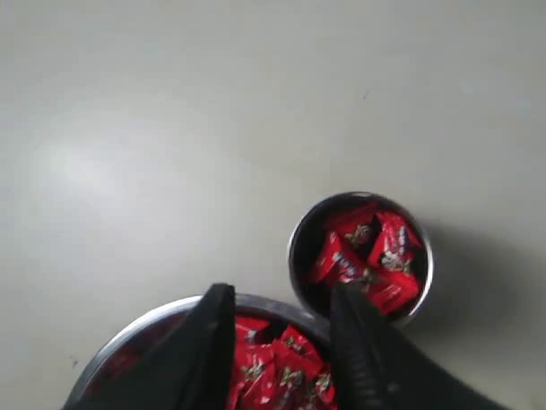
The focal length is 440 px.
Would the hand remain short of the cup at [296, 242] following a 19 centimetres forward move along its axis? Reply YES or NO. NO.
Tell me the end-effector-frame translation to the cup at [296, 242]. 0.7 centimetres right, 2.2 centimetres down and 8.8 centimetres forward.
